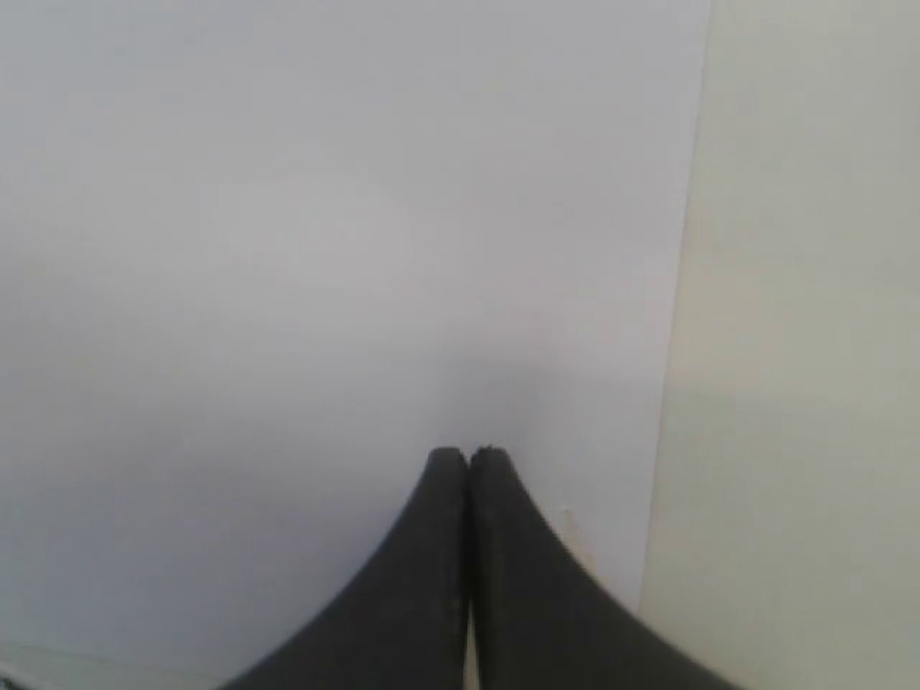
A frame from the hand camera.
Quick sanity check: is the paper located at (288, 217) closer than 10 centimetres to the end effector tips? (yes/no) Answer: Yes
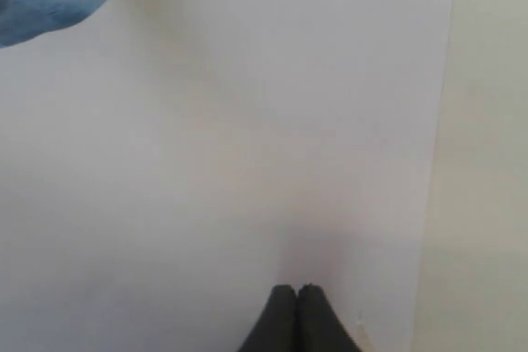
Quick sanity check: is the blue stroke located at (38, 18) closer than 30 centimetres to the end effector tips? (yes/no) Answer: Yes
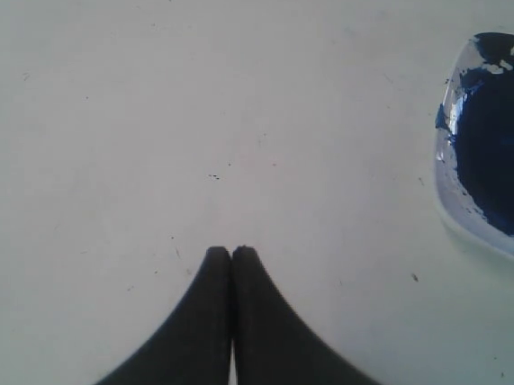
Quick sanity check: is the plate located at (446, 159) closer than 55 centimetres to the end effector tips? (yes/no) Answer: Yes
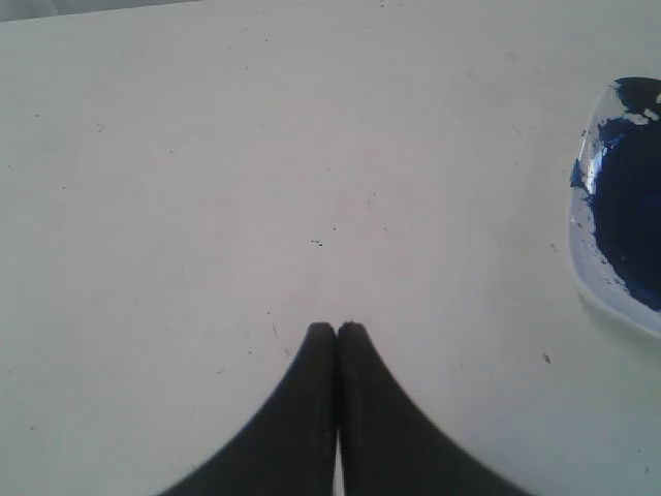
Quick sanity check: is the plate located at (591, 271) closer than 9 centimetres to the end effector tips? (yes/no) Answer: No
